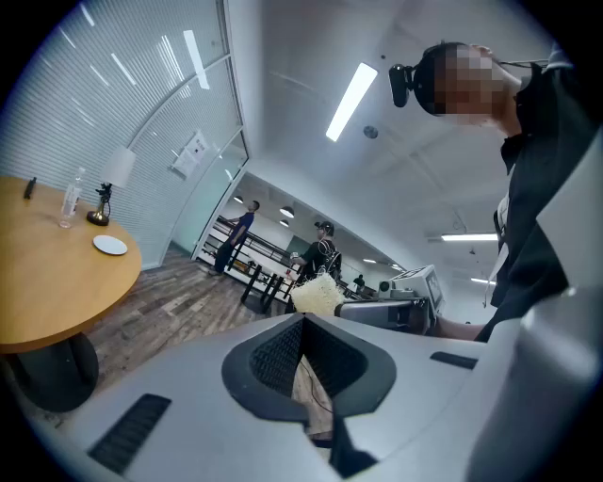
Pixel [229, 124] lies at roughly 1.39 metres from the camera.
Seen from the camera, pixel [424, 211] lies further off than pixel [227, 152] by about 0.77 metres.
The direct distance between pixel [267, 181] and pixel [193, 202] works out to 1.52 metres.
